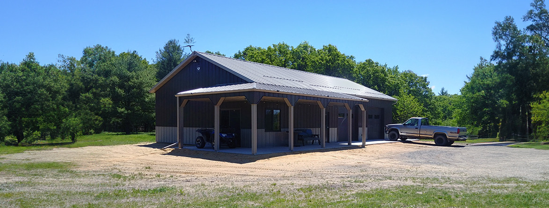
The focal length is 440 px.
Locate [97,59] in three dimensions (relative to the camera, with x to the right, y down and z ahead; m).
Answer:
(-26.05, -6.54, 65.97)

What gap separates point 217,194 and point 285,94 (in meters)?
10.2

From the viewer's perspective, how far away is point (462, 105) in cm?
5788

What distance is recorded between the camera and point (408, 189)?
9.31 metres

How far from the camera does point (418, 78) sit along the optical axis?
204 feet

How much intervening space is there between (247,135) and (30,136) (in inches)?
580

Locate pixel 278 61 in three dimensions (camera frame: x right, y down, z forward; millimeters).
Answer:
(475, -4949, 51447)

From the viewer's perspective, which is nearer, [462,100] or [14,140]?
[14,140]

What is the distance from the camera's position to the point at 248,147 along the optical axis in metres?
21.3

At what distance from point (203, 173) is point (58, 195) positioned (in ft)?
15.1

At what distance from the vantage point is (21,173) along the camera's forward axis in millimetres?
12418

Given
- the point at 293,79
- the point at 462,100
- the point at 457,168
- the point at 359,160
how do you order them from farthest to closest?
the point at 462,100
the point at 293,79
the point at 359,160
the point at 457,168

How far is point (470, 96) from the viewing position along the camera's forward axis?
4844cm

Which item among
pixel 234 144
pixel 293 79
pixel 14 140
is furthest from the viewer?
pixel 14 140

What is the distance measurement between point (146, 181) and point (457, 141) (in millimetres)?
23216

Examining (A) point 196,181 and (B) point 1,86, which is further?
(B) point 1,86

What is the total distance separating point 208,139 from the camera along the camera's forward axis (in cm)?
2095

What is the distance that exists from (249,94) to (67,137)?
64.5 feet

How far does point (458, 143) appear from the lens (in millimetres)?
30741

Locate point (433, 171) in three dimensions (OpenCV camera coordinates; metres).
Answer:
(4.75, 2.01, 13.01)

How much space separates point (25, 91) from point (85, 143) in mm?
11595

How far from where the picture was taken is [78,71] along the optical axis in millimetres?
49574

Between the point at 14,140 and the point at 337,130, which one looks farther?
the point at 14,140
